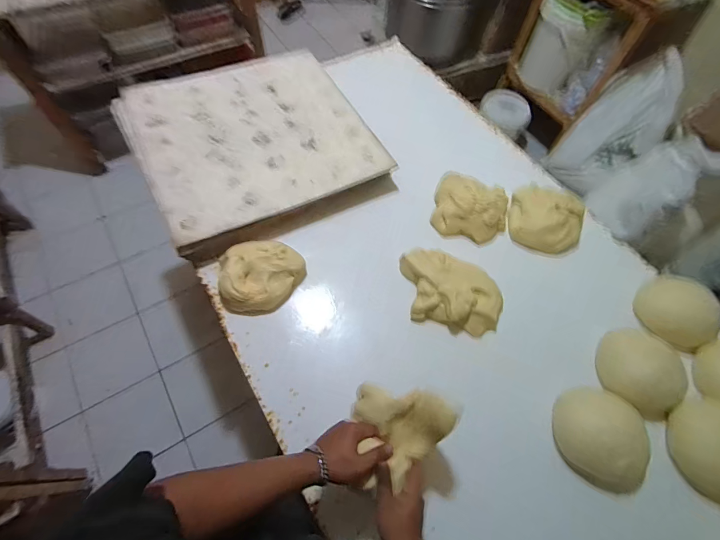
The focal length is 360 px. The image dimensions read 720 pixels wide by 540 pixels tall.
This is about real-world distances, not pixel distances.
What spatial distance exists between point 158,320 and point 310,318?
1.24m

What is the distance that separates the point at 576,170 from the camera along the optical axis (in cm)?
207.9

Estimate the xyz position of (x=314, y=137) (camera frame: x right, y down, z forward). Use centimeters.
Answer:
(-12.9, -37.4, 101.7)

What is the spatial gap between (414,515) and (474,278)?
1.578ft

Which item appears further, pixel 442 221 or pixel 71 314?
pixel 71 314

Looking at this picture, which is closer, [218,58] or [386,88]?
[386,88]

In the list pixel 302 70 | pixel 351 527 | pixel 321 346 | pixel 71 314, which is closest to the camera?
pixel 351 527

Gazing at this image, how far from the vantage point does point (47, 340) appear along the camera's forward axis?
5.462 feet

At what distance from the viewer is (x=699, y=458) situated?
76.4cm

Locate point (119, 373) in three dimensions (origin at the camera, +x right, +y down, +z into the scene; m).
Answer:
(-1.055, 0.456, 1.587)

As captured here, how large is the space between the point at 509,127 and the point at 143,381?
7.884 ft

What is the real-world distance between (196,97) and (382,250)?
72.0 centimetres

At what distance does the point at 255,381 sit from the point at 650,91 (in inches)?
88.66

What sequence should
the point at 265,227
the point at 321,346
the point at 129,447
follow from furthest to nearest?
the point at 129,447
the point at 265,227
the point at 321,346

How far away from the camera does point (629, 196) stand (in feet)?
5.79

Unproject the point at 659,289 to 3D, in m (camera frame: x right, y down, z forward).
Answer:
(0.760, 0.048, 0.918)

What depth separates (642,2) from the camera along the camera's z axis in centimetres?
157.8

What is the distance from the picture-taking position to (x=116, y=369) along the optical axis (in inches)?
62.82

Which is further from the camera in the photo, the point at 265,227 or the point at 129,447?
the point at 129,447

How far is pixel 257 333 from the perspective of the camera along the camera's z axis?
80.3 centimetres

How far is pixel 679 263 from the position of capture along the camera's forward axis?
1.72 metres

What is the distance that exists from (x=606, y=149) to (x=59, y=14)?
104.68 inches

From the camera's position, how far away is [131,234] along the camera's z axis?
6.357 ft
